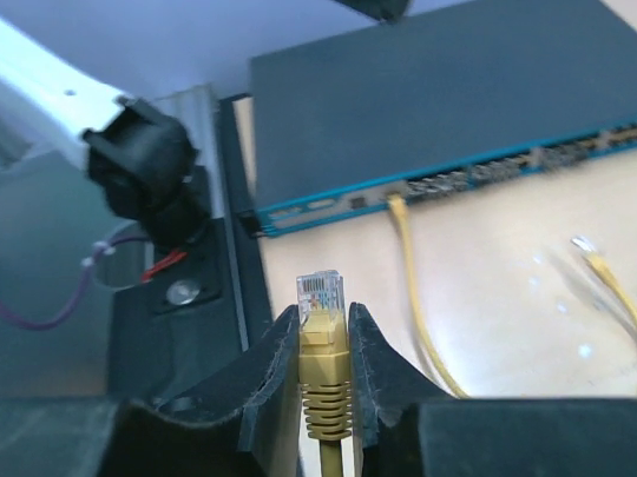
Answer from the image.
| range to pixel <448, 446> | 31 millimeters. |
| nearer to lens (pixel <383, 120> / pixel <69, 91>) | Pixel <69, 91>. |
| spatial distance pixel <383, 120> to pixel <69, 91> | 290 millimeters. |
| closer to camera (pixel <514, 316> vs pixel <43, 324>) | Pixel <514, 316>. |
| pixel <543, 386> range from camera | 330 millimeters. |
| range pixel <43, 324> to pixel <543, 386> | 470 millimeters. |
